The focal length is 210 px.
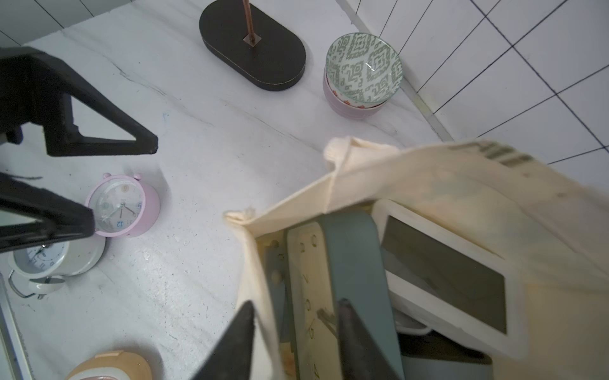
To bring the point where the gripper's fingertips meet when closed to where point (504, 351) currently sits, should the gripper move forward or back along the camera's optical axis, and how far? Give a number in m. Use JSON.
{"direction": "forward", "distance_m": 0.056}

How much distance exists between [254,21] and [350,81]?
0.214 m

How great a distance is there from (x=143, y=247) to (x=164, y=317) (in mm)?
98

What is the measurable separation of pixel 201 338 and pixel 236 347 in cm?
29.2

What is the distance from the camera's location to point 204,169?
1.149 feet

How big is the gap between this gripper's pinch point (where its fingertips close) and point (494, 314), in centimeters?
16.5

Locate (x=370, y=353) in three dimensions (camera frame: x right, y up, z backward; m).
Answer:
(0.023, -0.047, -0.066)

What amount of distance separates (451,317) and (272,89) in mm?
381

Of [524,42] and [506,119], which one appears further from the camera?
[506,119]

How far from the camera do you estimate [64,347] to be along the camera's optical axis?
279mm

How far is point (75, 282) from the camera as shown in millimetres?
297

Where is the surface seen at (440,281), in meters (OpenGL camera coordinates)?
(0.109, -0.066, -0.162)

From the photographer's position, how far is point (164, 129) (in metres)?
0.359

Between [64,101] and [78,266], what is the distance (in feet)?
0.777

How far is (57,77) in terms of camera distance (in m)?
0.141

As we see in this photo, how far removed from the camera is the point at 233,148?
0.363 metres

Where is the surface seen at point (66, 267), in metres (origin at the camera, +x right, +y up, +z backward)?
(-0.292, -0.092, -0.269)

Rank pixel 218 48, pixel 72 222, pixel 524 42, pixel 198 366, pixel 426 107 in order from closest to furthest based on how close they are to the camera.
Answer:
1. pixel 198 366
2. pixel 72 222
3. pixel 524 42
4. pixel 218 48
5. pixel 426 107

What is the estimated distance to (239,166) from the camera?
1.170 feet

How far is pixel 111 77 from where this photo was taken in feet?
1.222

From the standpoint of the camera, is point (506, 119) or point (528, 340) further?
point (506, 119)

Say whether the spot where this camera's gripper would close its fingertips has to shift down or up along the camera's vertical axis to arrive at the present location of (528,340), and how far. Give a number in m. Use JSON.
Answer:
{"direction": "down", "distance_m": 0.054}

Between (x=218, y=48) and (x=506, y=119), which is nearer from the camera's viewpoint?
(x=506, y=119)

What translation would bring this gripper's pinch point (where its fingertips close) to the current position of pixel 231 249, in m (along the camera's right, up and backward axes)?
(-0.102, -0.035, -0.230)

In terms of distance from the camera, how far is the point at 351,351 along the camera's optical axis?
0.069 meters

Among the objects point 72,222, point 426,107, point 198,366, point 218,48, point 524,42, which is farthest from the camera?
point 426,107

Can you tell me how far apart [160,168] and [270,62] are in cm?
25.6
